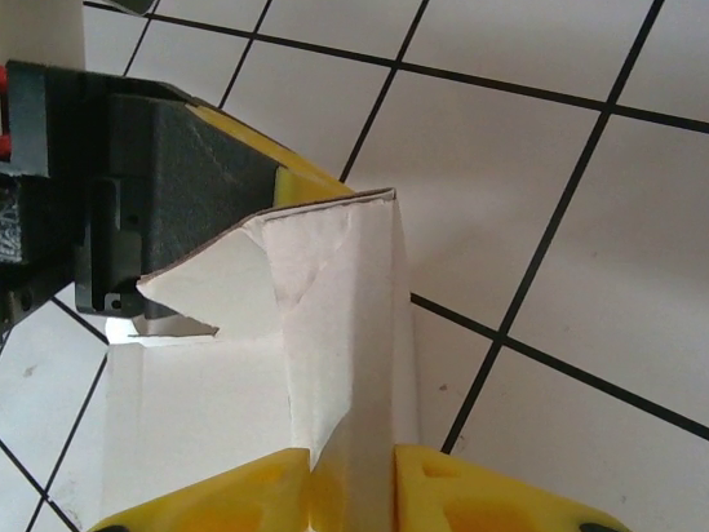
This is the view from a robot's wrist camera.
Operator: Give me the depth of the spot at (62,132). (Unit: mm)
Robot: 116 mm.
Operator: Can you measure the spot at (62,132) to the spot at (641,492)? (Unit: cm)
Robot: 20.4 cm.
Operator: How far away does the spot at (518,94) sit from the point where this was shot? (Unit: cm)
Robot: 22.2 cm.
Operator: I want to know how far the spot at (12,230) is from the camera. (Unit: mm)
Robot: 111 mm.
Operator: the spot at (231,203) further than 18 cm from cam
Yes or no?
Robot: No.
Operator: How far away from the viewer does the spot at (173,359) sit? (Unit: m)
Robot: 0.264 m.
